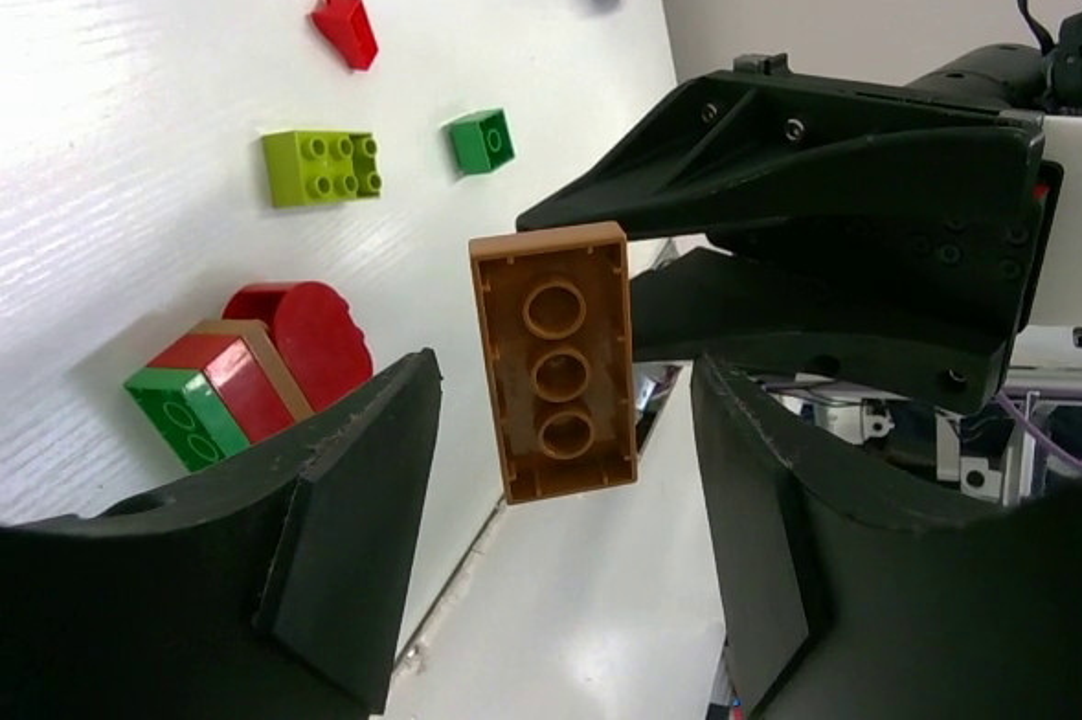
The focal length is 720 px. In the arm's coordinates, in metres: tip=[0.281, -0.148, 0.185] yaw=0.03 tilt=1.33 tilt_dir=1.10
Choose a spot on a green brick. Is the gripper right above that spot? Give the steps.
Green brick: pixel (177, 399)
Where the gripper would land: (71, 379)
Gap right in the image: about 0.024 m
Gap up in the image: about -0.007 m
Image right, in the arm's axes = (cos(yaw), sin(yaw)) = (cos(0.03), sin(0.03)) = (1.000, 0.030)
Image up, in the arm's axes = (-sin(yaw), cos(yaw)) = (-0.030, 1.000)
Move = gap right * image right + gap up * image up = 0.024 * (1.000, 0.030) + (-0.007) * (-0.030, 1.000) = (0.024, -0.006) m
Goal = tip + move = (0.281, -0.148) + (0.024, -0.006) = (0.305, -0.154) m
Length of the move = sqrt(0.024^2 + (-0.006)^2) = 0.025 m
Lined up (within 0.02 m)? 0.025 >= 0.02, so no
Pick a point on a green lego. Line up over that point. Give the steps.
Green lego: pixel (480, 136)
Where the gripper would land: (71, 379)
Gap right in the image: about 0.194 m
Gap up in the image: about 0.140 m
Image right, in the arm's axes = (cos(yaw), sin(yaw)) = (cos(0.03), sin(0.03)) = (1.000, 0.030)
Image up, in the arm's axes = (-sin(yaw), cos(yaw)) = (-0.030, 1.000)
Move = gap right * image right + gap up * image up = 0.194 * (1.000, 0.030) + 0.140 * (-0.030, 1.000) = (0.190, 0.146) m
Goal = tip + move = (0.281, -0.148) + (0.190, 0.146) = (0.471, -0.002) m
Length of the move = sqrt(0.190^2 + 0.146^2) = 0.240 m
Lined up to begin with (within 0.02 m)? 0.240 >= 0.02, so no
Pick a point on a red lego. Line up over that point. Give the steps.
Red lego: pixel (340, 17)
Where the gripper would land: (71, 379)
Gap right in the image: about 0.089 m
Gap up in the image: about 0.164 m
Image right, in the arm's axes = (cos(yaw), sin(yaw)) = (cos(0.03), sin(0.03)) = (1.000, 0.030)
Image up, in the arm's axes = (-sin(yaw), cos(yaw)) = (-0.030, 1.000)
Move = gap right * image right + gap up * image up = 0.089 * (1.000, 0.030) + 0.164 * (-0.030, 1.000) = (0.084, 0.167) m
Goal = tip + move = (0.281, -0.148) + (0.084, 0.167) = (0.365, 0.019) m
Length of the move = sqrt(0.084^2 + 0.167^2) = 0.187 m
Lined up to begin with (within 0.02 m)? 0.187 >= 0.02, so no
